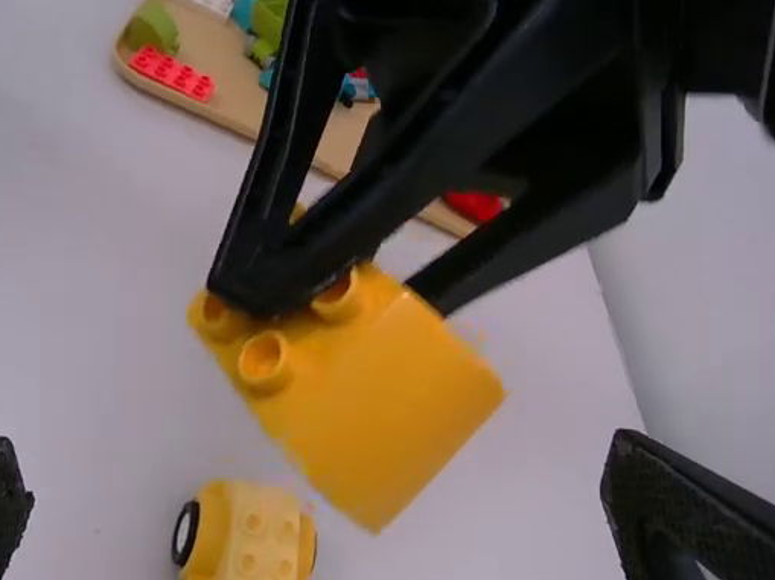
Pointing the TCP at the orange-yellow studded block @ (360, 381) means moving it in the image up.
Expressed in the hand's own frame, the displacement to the yellow lego assembly @ (244, 541) is 28 millimetres left, 144 millimetres down and 99 millimetres forward.
The side offset from the fingertips to the orange-yellow studded block @ (360, 381) works out to 7 millimetres right.
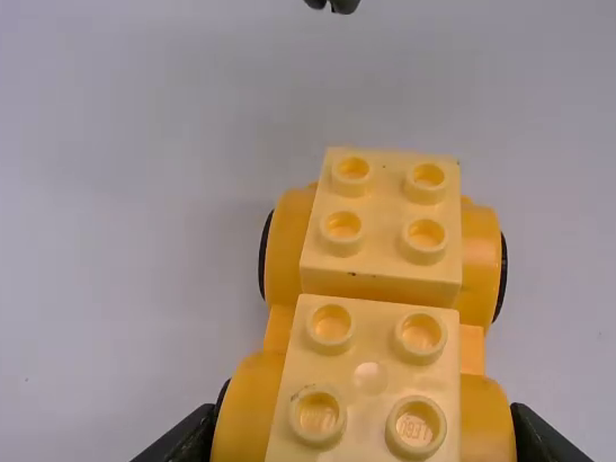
The side offset from the fingertips to the block @ (363, 455) works out to 1 millimetre right.
